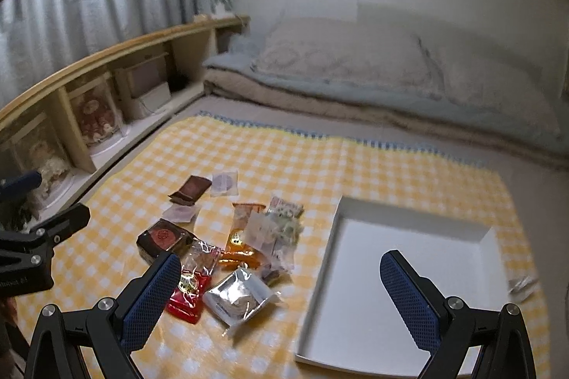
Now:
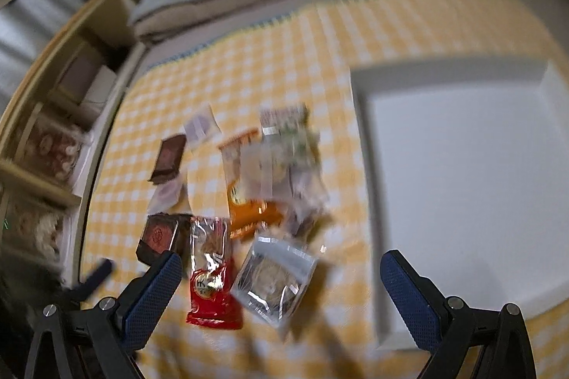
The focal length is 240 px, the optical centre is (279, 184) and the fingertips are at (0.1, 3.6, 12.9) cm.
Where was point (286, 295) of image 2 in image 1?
[245, 309]
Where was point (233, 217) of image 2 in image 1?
[227, 250]
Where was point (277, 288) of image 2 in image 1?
[240, 302]
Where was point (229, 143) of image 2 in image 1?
[242, 205]
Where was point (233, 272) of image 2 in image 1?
[208, 285]
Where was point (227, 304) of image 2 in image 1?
[195, 302]
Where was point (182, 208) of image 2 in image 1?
[188, 228]
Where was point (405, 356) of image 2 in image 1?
out of view
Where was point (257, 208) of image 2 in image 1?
[247, 252]
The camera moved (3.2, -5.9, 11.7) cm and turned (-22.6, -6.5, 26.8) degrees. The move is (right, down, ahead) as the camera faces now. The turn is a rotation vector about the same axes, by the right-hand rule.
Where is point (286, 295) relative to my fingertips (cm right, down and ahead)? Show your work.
Same point in image 1: (245, 309)
Lens distortion: too large to triangulate
Depth ≈ 19.7 cm
Right of the camera ≈ 0.6 cm
Down from the camera ≈ 9.9 cm
Offset = (right, down, depth) − fingertips = (0.6, 9.9, 19.7) − (0.1, 3.6, 12.9) = (0.5, 6.3, 6.8) cm
Would closing now pinch that exact spot? no
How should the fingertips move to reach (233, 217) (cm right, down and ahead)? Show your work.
Same point in image 1: (227, 250)
Lens distortion: too large to triangulate
Depth ≈ 25.3 cm
Right of the camera = (x − centre x) × depth / focal length = (233 − 279) × 25.3 / 240 = -4.8 cm
Down from the camera = (y − centre y) × depth / focal length = (217 − 184) × 25.3 / 240 = 3.5 cm
Offset = (right, down, depth) − fingertips = (-4.8, 3.5, 25.3) − (0.1, 3.6, 12.9) = (-4.9, -0.1, 12.4) cm
Would closing now pinch that exact spot? no
